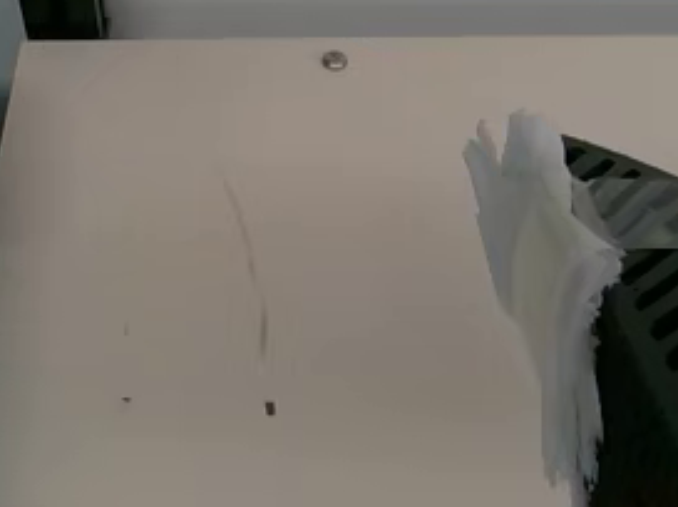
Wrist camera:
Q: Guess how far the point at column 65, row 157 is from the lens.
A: That's 47.2 centimetres.
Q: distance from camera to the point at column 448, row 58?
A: Looks like 53.4 centimetres.
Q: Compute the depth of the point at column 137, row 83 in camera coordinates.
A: Around 50.5 centimetres.
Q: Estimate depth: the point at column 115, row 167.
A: It's roughly 47.1 centimetres from the lens.
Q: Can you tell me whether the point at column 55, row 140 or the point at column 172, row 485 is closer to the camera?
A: The point at column 172, row 485.
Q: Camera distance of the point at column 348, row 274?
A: Roughly 44.4 centimetres.
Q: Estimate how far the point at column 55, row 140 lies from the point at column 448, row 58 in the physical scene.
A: That's roughly 21.6 centimetres.
